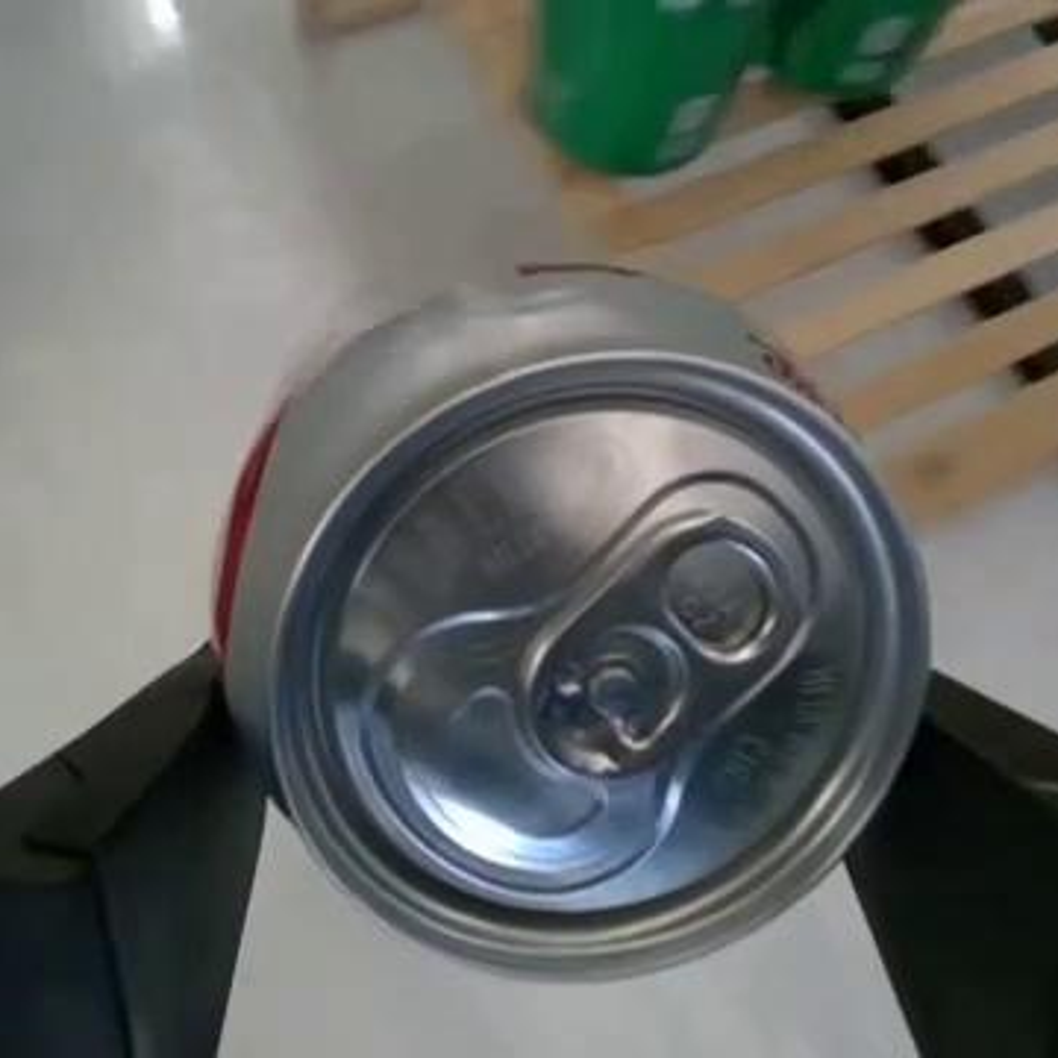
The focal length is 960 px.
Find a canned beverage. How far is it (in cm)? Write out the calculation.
Position in the image: (568, 606)
Edge pixels: (382, 326), (755, 925)
Size in the image = √((755 - 382)² + (925 - 326)²) = 706 px
Physical size ≈ 6.4 cm
Depth = focal length · physical size / size in the image = 960 · 6.4 / 706 = 8.7 cm
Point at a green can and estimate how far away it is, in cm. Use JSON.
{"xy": [639, 60], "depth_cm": 25.3}
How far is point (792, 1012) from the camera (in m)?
0.383
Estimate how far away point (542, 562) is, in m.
0.079
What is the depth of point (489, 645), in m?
0.080
